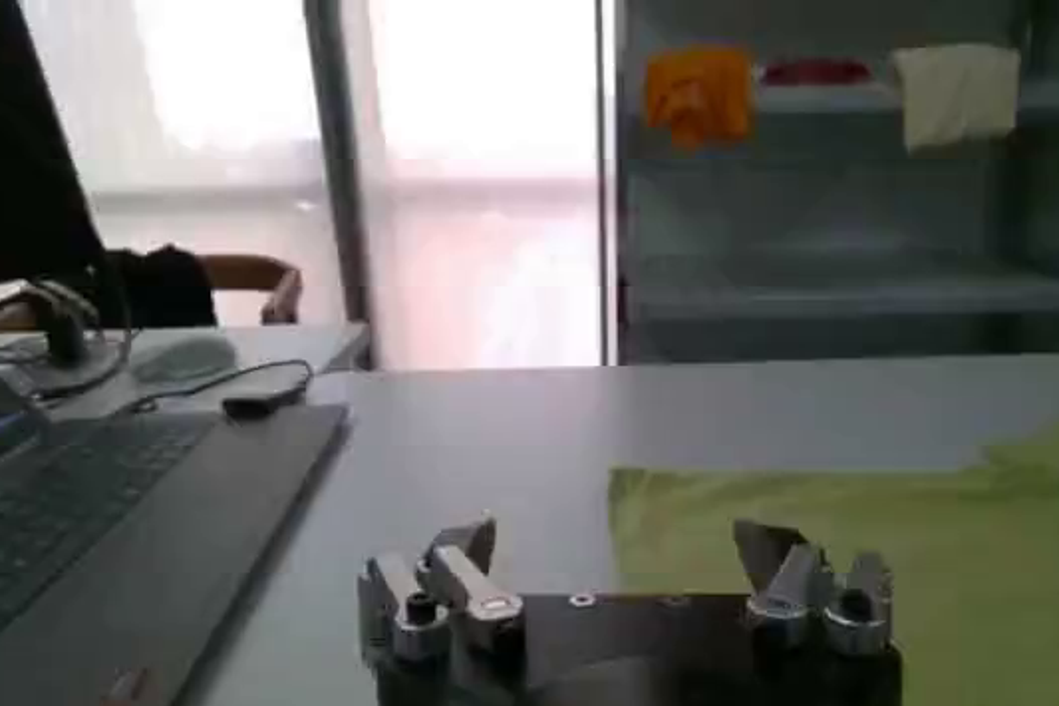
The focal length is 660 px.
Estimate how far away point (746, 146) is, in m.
1.487
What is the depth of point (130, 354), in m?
0.766
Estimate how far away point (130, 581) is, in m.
0.349
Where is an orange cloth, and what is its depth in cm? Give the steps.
Position in the image: (698, 94)
Endpoints: (644, 98), (750, 98)
Apparent size = 750 - 644 = 106 px
Actual size ~ 17.8 cm
Distance from the camera = focal length * actual size / apparent size = 660 * 17.8 / 106 = 110.8 cm
